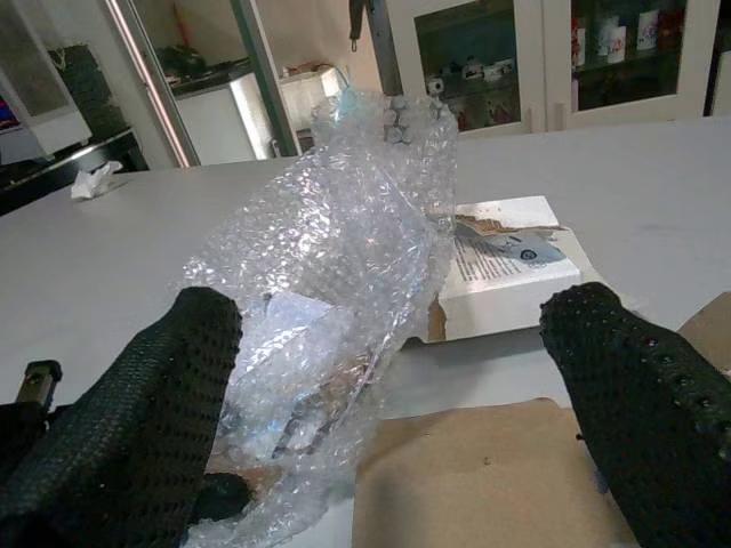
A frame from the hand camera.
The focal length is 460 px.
Prompt: i need the depth for point x=251, y=460
Answer in centimetres.
Response: 19.1 cm

Prompt: How far back from the lens is point x=323, y=107? Answer in centimetres.
Response: 21.7 cm

Prompt: I want the one farther from the camera, point x=270, y=236 or point x=528, y=452.
Response: Point x=270, y=236

